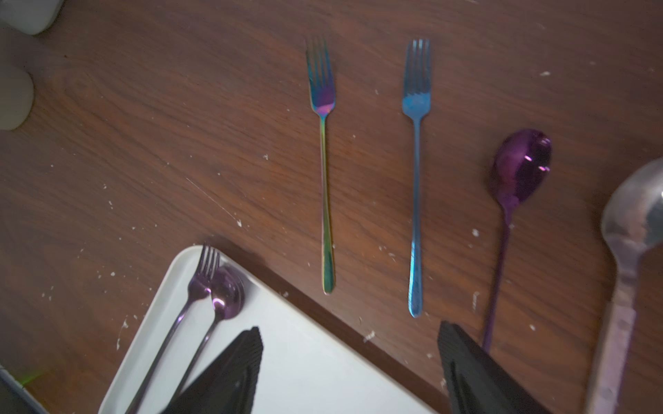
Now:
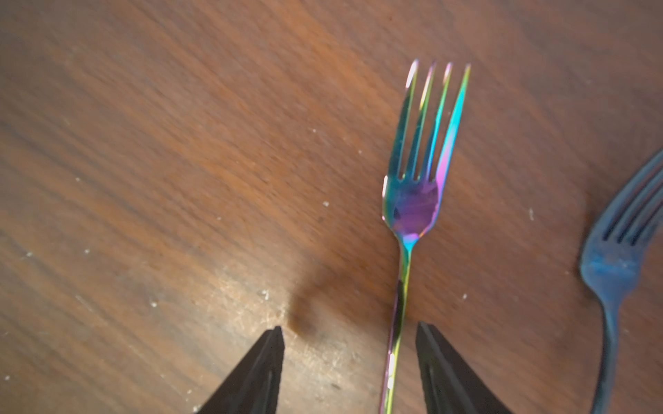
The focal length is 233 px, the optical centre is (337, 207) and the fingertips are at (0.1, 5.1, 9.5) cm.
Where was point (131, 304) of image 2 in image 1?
[209, 176]
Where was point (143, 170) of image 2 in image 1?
[213, 115]
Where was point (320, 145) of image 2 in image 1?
[283, 86]
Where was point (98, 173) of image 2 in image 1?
[196, 121]
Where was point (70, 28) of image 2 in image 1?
[186, 68]
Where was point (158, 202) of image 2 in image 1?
[219, 127]
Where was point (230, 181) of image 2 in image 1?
[248, 111]
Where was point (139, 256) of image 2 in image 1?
[212, 152]
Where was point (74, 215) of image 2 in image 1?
[186, 141]
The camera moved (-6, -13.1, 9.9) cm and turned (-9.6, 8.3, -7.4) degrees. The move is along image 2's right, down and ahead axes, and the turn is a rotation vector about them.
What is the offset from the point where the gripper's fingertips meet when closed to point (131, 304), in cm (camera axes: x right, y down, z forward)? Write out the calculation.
Same point in image 1: (209, 176)
Lens distortion: small
With the camera's turn undone = (209, 176) rotated by (9.6, -8.3, 7.4) degrees = (162, 108)
Disparity in y = 108 − 304 = -196 px
Pixels from centre = 108 − 207 = -99 px
Depth = (focal length × move down − pixels from centre × move ahead) / disparity = (233 × (-13.1) − (-99) × 9.9) / (-196) = (-3052.3 − (-980.1)) / (-196) = -2072.2 / (-196) = 10.6 cm
Right of the camera ≈ -9.4 cm
Down from the camera ≈ 4.1 cm
Offset = (right, down, depth) − fingertips = (-9.4, 4.1, 10.6) − (0.1, 5.1, 9.5) = (-9.5, -1.0, 1.1) cm
Between the fingers? no
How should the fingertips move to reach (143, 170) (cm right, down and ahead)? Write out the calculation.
Same point in image 1: (213, 115)
Lens distortion: small
With the camera's turn undone = (213, 115) rotated by (9.6, -8.3, 7.4) degrees = (169, 33)
Disparity in y = 33 − 170 = -137 px
Pixels from centre = 33 − 207 = -174 px
Depth = (focal length × move down − pixels from centre × move ahead) / disparity = (233 × (-13.1) − (-174) × 9.9) / (-137) = (-3052.3 − (-1722.6)) / (-137) = -1329.7 / (-137) = 9.7 cm
Right of the camera ≈ -8.2 cm
Down from the camera ≈ -1.4 cm
Offset = (right, down, depth) − fingertips = (-8.2, -1.4, 9.7) − (0.1, 5.1, 9.5) = (-8.3, -6.5, 0.2) cm
Between the fingers? no
